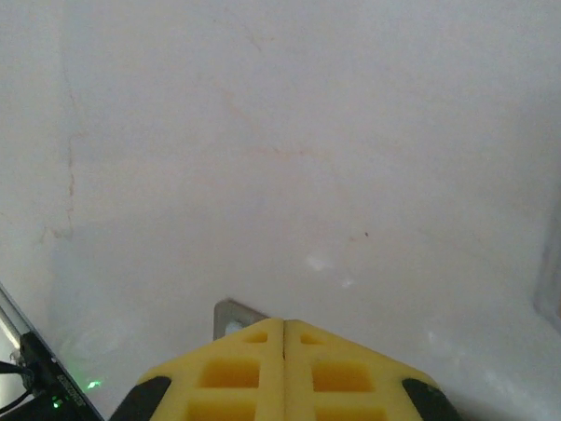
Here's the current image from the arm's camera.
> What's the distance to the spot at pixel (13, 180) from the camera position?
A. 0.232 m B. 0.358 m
B.
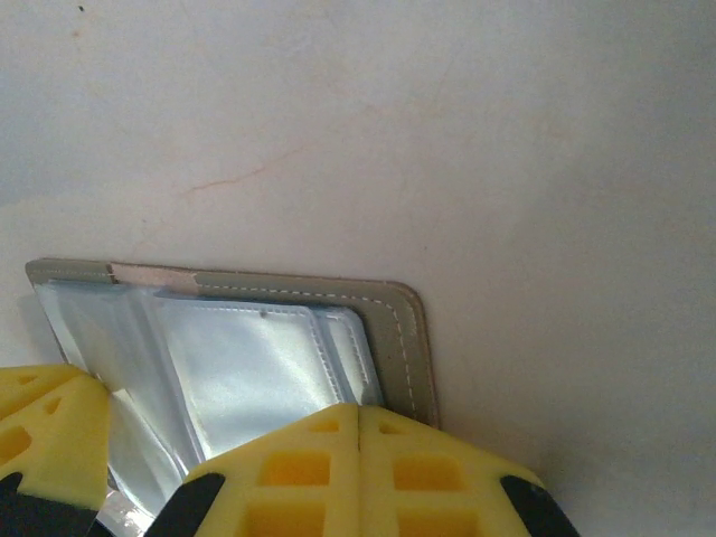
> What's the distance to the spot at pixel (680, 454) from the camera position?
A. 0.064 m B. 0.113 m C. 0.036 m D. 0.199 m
A.
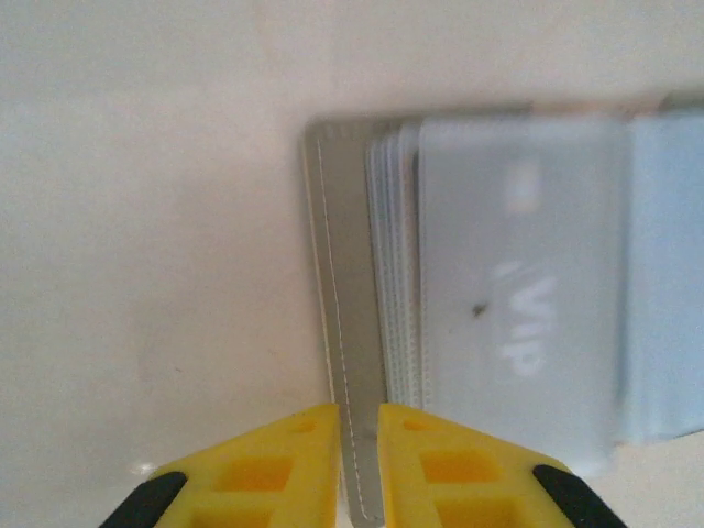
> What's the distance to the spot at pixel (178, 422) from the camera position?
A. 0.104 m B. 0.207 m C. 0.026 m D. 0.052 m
A.
